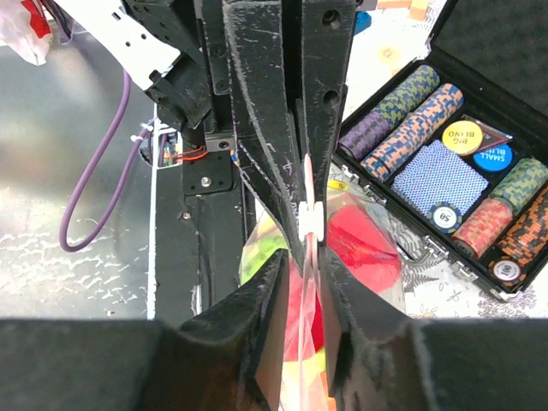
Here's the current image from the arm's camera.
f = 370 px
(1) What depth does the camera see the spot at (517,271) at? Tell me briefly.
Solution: Looks like 40.0 cm.
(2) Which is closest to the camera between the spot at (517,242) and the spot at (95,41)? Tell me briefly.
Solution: Pretty sure it's the spot at (517,242).
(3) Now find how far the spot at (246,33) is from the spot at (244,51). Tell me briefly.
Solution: roughly 0.7 cm
